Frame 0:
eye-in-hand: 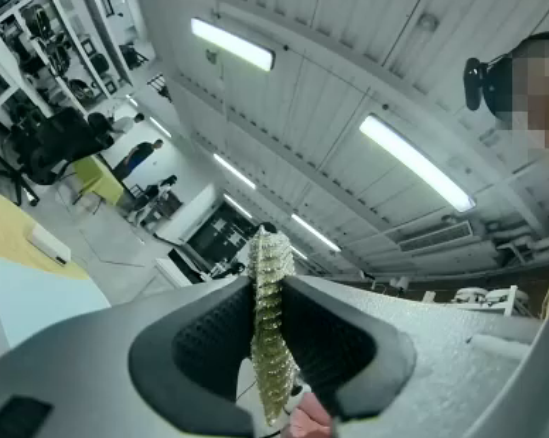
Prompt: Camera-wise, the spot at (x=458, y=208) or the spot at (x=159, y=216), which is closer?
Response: spot at (x=458, y=208)

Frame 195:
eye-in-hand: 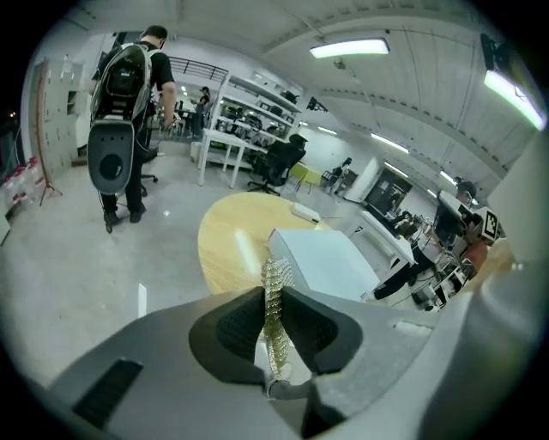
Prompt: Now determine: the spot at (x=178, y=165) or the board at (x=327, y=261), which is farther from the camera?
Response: spot at (x=178, y=165)

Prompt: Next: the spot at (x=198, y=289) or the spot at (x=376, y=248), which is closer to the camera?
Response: spot at (x=198, y=289)

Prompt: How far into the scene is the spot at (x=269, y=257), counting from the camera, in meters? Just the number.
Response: 0.34

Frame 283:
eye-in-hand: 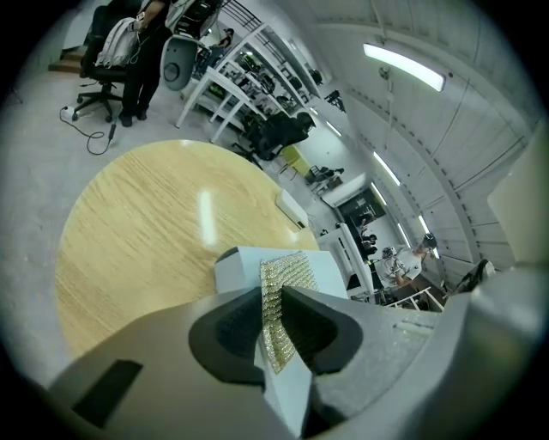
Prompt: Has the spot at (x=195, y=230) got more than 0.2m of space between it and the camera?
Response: no

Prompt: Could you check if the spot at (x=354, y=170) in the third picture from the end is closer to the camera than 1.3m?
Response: no

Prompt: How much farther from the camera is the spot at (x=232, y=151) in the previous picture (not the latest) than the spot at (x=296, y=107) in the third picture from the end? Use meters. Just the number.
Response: 0.86

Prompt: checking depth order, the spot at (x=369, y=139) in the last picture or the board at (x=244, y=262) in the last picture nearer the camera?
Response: board at (x=244, y=262) in the last picture

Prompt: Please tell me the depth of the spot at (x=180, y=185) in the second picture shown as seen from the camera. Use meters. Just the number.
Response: 1.67

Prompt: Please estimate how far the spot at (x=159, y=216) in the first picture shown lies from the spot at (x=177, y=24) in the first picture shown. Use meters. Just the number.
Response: 4.82

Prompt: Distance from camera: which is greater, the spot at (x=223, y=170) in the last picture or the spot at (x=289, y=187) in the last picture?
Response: spot at (x=289, y=187) in the last picture

